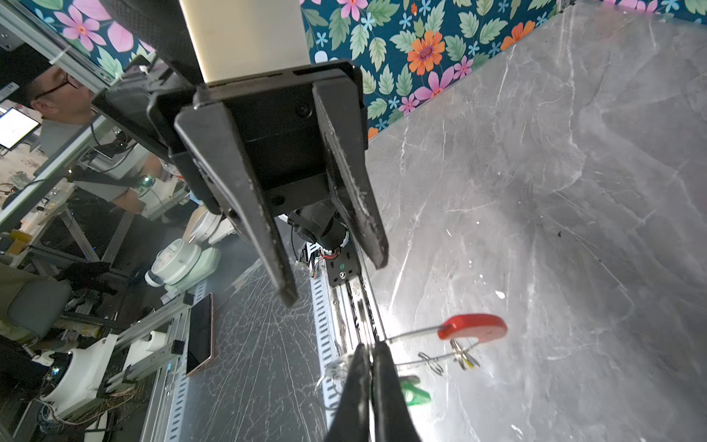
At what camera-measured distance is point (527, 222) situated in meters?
0.402

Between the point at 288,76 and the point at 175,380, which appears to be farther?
the point at 175,380

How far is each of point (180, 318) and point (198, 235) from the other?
214 mm

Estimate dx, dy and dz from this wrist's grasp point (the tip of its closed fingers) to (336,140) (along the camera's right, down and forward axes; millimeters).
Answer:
(-14, -81, 16)

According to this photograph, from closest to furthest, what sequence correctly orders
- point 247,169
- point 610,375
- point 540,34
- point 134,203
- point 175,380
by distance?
point 247,169 < point 610,375 < point 175,380 < point 540,34 < point 134,203

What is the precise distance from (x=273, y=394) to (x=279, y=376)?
2.6cm

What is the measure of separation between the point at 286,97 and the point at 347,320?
0.414 meters

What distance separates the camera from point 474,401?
32.2 cm

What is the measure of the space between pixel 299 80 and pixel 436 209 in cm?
41.1

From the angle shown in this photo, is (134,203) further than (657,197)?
Yes

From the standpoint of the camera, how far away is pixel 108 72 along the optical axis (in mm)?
507

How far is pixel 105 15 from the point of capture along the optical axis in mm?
455

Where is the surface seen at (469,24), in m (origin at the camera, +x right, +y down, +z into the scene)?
(0.253, -0.456, 0.642)

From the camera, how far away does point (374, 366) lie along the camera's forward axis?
79 mm

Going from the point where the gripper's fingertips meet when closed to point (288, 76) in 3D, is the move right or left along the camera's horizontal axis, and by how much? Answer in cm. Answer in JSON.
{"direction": "left", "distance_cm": 4.0}

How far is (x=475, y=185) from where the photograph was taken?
47.8 cm

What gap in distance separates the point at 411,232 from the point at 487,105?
1.084 ft

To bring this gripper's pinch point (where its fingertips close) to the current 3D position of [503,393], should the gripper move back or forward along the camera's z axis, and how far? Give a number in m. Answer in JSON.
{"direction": "forward", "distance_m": 0.219}

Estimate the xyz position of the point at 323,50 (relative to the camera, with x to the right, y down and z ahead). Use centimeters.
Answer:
(-11.3, -36.6, 59.5)

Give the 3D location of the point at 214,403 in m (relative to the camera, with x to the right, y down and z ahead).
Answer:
(-0.310, 0.353, 0.491)

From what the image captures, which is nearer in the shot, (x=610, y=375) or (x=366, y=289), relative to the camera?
(x=610, y=375)

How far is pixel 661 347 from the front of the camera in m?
0.274

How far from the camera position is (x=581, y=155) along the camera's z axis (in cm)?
41.6

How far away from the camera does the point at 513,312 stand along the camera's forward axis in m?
0.351

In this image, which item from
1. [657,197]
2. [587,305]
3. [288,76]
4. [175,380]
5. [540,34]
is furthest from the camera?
[540,34]

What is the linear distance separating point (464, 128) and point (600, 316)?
0.398 meters

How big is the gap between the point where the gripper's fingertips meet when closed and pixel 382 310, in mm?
361
